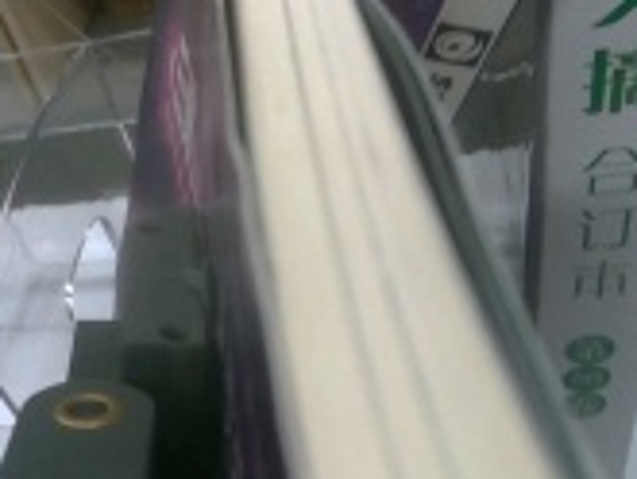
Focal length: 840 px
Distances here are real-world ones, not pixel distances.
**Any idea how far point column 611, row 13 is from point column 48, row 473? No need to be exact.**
0.07 metres

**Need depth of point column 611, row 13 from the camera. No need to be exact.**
0.10 metres

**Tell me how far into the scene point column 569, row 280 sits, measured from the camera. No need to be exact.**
0.12 metres

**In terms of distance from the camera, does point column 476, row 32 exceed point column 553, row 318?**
no

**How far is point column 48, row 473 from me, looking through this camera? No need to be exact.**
0.06 metres

